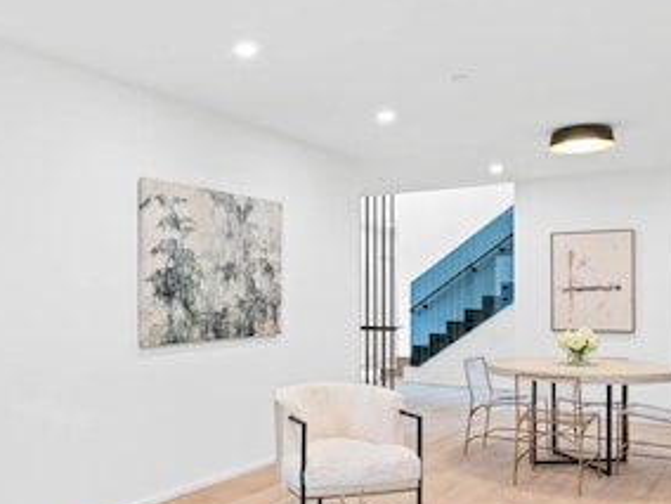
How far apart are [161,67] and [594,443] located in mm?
4734

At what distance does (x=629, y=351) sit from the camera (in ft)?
25.8

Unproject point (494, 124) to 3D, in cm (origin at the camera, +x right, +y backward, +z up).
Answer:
(117, -567, 94)

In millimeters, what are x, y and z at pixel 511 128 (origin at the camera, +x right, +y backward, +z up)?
(1327, -5834, 932)

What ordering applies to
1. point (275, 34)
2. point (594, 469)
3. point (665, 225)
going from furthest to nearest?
point (665, 225)
point (594, 469)
point (275, 34)

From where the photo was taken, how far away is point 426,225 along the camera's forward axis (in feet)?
38.3

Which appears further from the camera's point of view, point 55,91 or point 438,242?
point 438,242

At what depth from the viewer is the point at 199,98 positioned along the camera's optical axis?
4.75 metres

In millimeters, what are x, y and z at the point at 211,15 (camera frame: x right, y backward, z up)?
(-583, -3403, 1086)

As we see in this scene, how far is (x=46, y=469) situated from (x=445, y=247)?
853 cm

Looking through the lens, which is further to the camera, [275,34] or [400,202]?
[400,202]

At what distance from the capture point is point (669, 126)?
5.84m

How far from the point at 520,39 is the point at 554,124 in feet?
6.53

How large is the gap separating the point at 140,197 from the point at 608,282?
17.8 ft

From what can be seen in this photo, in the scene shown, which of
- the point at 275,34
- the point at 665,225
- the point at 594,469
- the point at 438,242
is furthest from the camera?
the point at 438,242

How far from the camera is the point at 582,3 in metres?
3.39

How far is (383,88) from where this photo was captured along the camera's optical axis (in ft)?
15.3

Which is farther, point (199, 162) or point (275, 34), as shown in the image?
point (199, 162)

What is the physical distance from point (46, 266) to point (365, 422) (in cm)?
198

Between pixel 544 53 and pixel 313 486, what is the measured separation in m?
2.55

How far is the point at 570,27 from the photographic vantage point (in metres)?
3.68

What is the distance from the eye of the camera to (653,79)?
4.58 m

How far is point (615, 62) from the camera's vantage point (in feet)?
13.9
